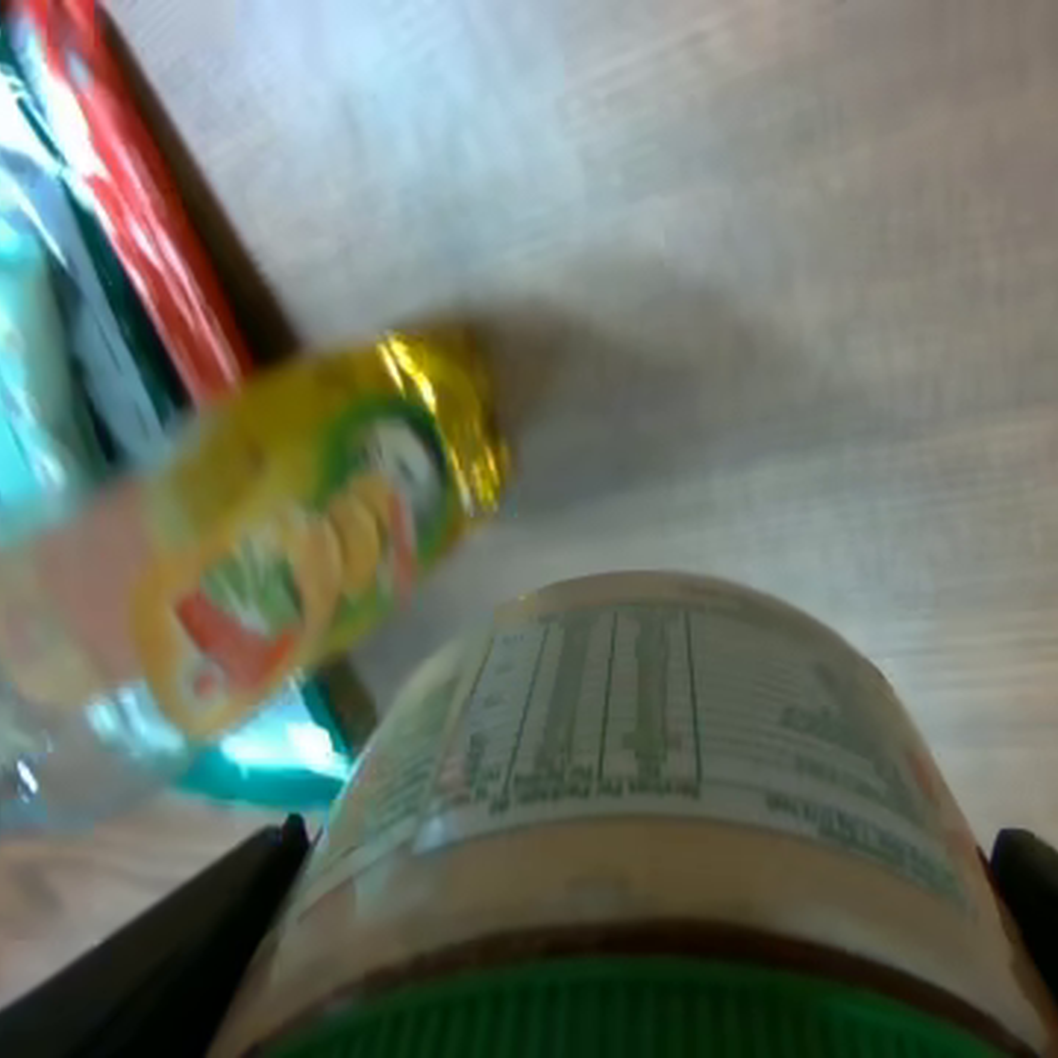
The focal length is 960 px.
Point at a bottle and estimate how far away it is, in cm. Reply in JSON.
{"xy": [74, 662], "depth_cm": 15.6}
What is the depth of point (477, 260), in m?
0.23
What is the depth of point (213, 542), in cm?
17.9
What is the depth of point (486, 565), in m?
0.28
